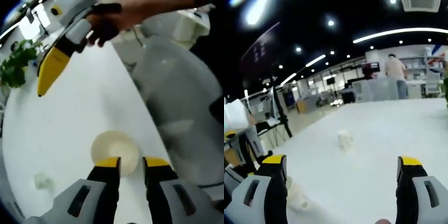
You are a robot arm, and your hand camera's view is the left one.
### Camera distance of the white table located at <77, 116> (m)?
Approximately 0.296 meters

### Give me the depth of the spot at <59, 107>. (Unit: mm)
Approximately 329 millimeters

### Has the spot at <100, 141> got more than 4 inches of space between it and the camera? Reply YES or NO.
YES

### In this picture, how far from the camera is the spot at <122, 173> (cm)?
Approximately 12.2 centimeters

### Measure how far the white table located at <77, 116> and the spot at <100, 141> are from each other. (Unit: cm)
Approximately 17.7 centimeters

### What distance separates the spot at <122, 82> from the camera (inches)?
Approximately 12.1 inches

